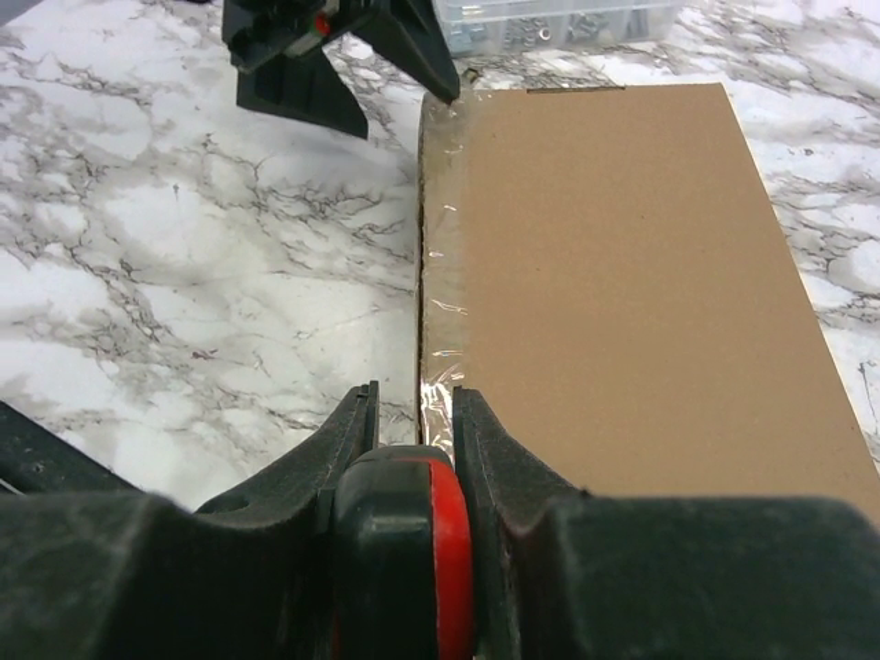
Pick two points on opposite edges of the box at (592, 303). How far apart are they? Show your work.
Real size ≈ 18.3 cm
Edges: (421, 303), (809, 303)
Size in the image = 809 − 421 = 388 px
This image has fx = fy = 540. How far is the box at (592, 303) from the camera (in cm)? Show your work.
Distance from the camera = focal length × real size / size in the image = 540 × 18.3 / 388 = 25.5 cm
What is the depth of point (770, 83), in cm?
43.0
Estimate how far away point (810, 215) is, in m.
0.36
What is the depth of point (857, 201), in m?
0.37
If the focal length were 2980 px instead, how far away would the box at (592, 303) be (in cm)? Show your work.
Distance from the camera = focal length × real size / size in the image = 2980 × 18.3 / 388 = 140.6 cm
